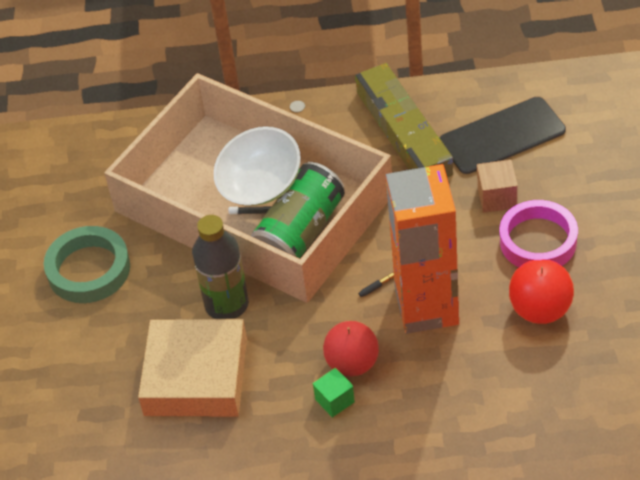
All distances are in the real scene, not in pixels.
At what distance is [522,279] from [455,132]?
30.5cm

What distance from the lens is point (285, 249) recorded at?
2.032 m

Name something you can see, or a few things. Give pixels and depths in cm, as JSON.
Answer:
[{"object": "box", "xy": [424, 248], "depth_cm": 188.4}, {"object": "block", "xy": [497, 186], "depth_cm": 208.1}]

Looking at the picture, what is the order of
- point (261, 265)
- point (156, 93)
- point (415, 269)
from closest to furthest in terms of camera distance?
1. point (415, 269)
2. point (261, 265)
3. point (156, 93)

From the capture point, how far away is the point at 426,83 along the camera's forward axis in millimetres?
2265

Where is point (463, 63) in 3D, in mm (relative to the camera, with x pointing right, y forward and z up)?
(299, 3486, 367)

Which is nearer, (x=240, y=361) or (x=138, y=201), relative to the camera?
(x=240, y=361)

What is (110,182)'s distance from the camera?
2.117 meters

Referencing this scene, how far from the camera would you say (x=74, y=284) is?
6.768 feet

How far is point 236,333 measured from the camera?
1.975m

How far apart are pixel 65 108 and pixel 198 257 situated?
1.614 meters

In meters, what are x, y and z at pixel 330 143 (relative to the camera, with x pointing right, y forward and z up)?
(0.013, 2.133, 0.123)

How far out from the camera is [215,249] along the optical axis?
1948mm

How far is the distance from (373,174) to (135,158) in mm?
313

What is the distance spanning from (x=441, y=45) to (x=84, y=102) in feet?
2.489

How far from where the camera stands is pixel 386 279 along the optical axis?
2.049 metres

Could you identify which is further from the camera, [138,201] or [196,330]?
[138,201]

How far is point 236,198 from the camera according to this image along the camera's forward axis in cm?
208.3
